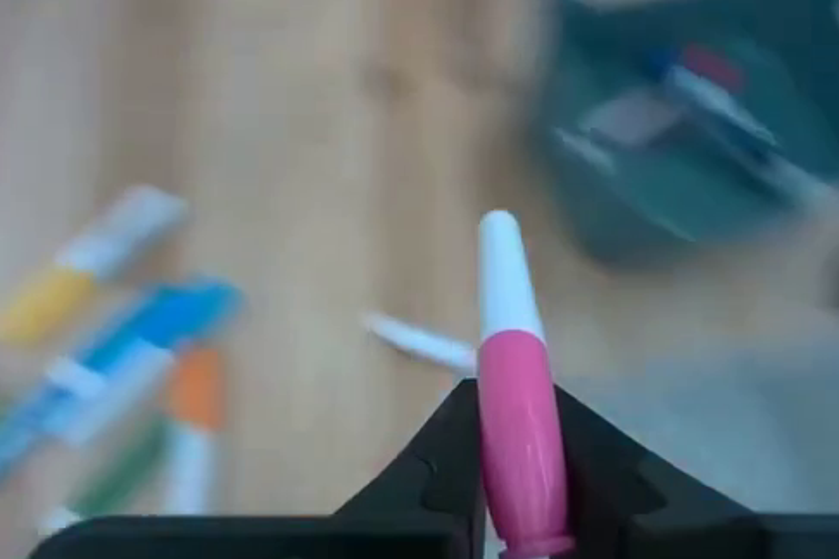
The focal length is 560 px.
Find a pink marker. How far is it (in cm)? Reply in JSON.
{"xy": [518, 418], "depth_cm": 8.4}
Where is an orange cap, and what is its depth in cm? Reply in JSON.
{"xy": [197, 376], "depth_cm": 23.9}
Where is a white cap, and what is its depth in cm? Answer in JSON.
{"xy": [523, 318], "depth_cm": 10.1}
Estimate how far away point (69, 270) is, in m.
0.24
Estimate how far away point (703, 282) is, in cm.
29.8
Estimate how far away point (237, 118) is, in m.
0.28
